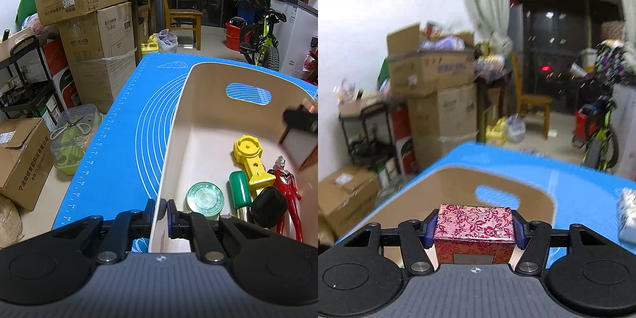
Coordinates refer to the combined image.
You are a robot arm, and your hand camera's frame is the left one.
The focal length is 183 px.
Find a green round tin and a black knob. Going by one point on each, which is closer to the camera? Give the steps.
Green round tin: pixel (204, 199), depth ≈ 21.5 cm
Black knob: pixel (269, 207), depth ≈ 18.3 cm
Compare the depths: 18.3 < 21.5
Closer to the camera: black knob
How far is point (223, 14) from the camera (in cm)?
215.9
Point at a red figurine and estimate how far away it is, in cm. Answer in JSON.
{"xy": [286, 186], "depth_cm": 21.4}
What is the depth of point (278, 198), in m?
0.181
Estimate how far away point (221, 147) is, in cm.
29.0
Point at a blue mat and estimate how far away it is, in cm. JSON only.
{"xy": [122, 147], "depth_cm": 29.9}
